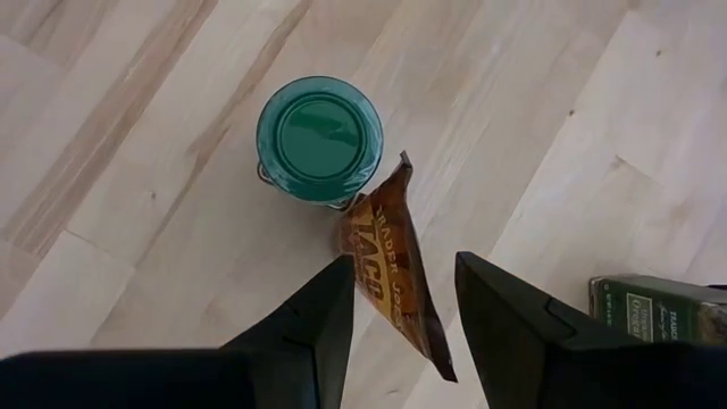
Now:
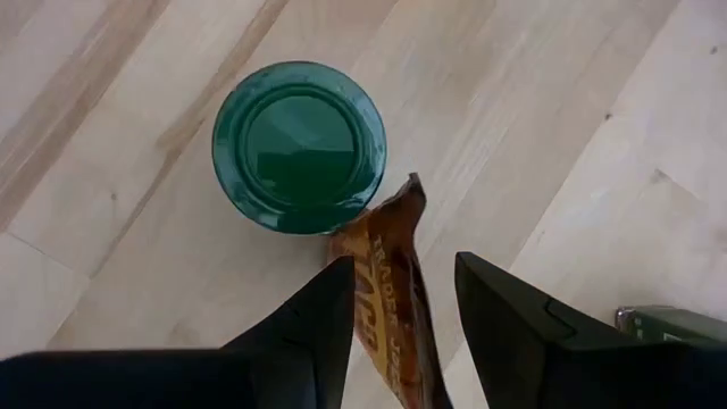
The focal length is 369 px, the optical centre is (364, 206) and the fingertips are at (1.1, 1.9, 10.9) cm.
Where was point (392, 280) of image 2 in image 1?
[391, 237]
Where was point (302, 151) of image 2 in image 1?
[322, 142]
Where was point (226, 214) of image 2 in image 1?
[249, 206]
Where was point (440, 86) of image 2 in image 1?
[426, 92]
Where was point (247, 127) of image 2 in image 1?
[281, 126]
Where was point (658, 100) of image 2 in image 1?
[614, 98]
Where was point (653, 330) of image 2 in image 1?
[618, 292]
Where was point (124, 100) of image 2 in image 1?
[160, 116]
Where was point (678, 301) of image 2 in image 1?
[642, 269]
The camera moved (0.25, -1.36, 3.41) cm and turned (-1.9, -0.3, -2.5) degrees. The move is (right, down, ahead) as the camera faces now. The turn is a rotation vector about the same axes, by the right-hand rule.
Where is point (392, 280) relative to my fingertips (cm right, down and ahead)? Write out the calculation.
Match in image 1: (391, 237)
Lens distortion: small
Corrected for the turn = (391, 237) rotated by (1.9, 0.3, 2.5) degrees = (392, 226)
Parallax in y = 226 − 280 = -54 px
Pixels from centre = 226 − 206 = 20 px
Depth = (focal length × move down − pixels from centre × move ahead) / parallax = (369 × (-1.36) − 20 × 3.41) / (-54) = (-501.84 − 68.2) / (-54) = -570.04 / (-54) = 10.6 cm
Right of the camera = (x − centre x) × depth / focal length = (392 − 364) × 10.6 / 369 = 0.8 cm
Down from the camera = (y − centre y) × depth / focal length = (280 − 206) × 10.6 / 369 = 2.1 cm
Offset = (right, down, depth) − fingertips = (0.8, 2.1, 10.6) − (1.1, 1.9, 10.9) = (-0.3, 0.2, -0.3) cm
Between the fingers? yes
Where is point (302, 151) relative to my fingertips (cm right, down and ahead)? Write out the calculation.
Match in image 1: (322, 142)
Lens distortion: small
Corrected for the turn = (322, 142) rotated by (1.9, 0.3, 2.5) degrees = (327, 128)
Parallax in x = 327 − 302 = 25 px
Pixels from centre = 327 − 364 = -37 px
Depth = (focal length × move right − pixels from centre × move ahead) / parallax = (369 × 0.25 − (-37) × 3.41) / 25 = (92.25 − (-126.17)) / 25 = 218.42 / 25 = 8.7 cm
Right of the camera = (x − centre x) × depth / focal length = (302 − 364) × 8.7 / 369 = -1.5 cm
Down from the camera = (y − centre y) × depth / focal length = (151 − 206) × 8.7 / 369 = -1.3 cm
Offset = (right, down, depth) − fingertips = (-1.5, -1.3, 8.7) − (1.1, 1.9, 10.9) = (-2.6, -3.2, -2.2) cm
Between the fingers? no
